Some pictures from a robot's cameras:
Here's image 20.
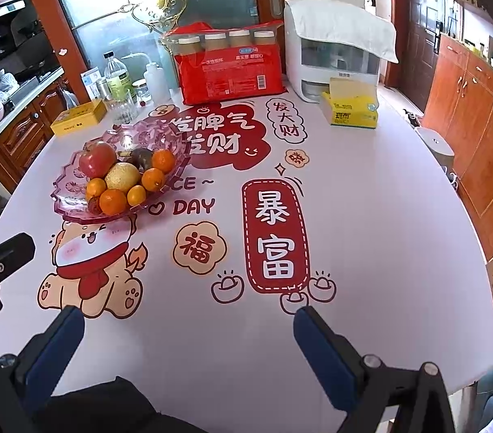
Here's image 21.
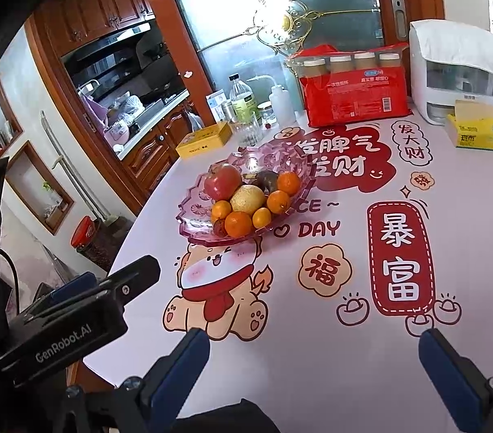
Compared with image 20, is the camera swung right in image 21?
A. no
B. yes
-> A.
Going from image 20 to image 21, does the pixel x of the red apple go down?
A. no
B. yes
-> A.
